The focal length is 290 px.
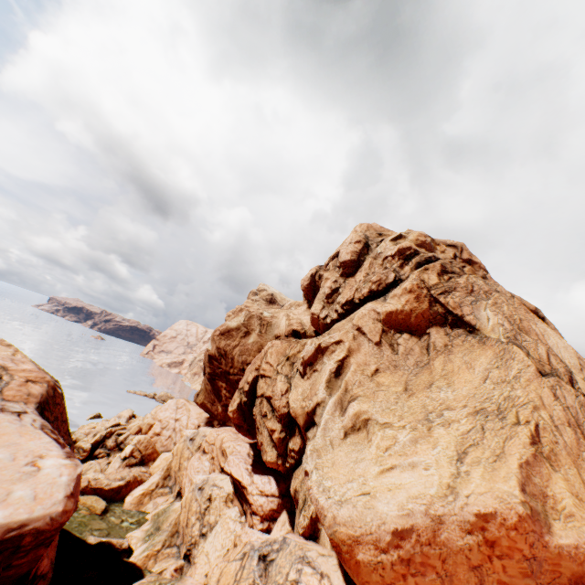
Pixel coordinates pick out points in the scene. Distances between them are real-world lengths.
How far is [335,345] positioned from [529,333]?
13.7 metres

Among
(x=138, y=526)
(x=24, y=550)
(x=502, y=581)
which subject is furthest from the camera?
(x=138, y=526)

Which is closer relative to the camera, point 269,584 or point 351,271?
point 269,584

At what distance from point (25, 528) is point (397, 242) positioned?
26.2 meters

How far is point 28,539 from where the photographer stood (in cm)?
1150

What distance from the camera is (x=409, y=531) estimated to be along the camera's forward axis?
10648 mm

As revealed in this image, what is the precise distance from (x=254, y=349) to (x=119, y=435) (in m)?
27.5

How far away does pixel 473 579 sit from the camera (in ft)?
35.1

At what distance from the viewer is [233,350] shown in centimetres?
3394

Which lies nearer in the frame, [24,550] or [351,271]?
[24,550]

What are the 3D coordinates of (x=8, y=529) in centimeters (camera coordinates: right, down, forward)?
(-1083, 905, 1116)

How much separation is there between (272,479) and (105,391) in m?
71.0

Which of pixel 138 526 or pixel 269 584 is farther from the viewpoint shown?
pixel 138 526

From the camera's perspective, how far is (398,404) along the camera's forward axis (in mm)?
15234

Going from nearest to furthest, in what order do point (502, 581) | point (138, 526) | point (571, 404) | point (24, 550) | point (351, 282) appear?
point (502, 581) < point (24, 550) < point (571, 404) < point (351, 282) < point (138, 526)

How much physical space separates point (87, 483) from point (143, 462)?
22.6 feet

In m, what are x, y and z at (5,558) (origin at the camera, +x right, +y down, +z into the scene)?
(-10.92, 10.12, 11.11)

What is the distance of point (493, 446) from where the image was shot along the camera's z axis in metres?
12.6

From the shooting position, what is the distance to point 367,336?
1889cm

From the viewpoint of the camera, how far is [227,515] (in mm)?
23719

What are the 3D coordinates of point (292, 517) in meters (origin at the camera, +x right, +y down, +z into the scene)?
(-0.03, 16.08, 20.88)

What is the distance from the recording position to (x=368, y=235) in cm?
2603

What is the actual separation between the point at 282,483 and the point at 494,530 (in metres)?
15.4
